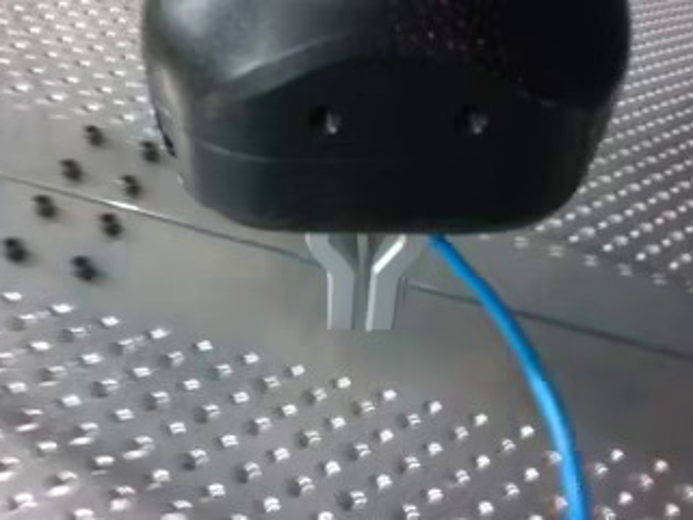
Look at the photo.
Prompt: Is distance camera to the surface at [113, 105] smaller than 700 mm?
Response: Yes.

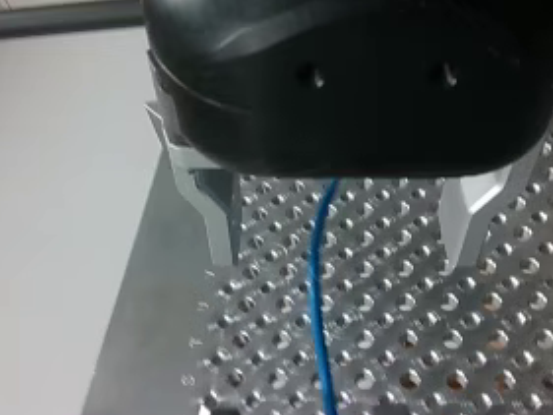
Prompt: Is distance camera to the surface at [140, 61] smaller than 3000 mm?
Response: Yes.

